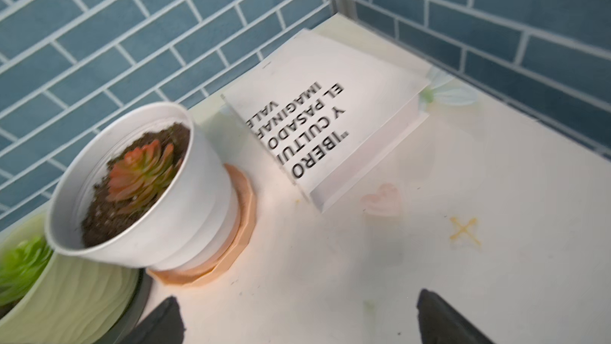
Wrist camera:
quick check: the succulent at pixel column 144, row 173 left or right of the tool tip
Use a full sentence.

Aligning the TCP with the succulent at pixel column 144, row 173 requires a shift to the left.

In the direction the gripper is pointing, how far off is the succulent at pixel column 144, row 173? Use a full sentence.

The fingertips would draw even with the succulent at pixel column 144, row 173 after a forward move of 12.6 cm.

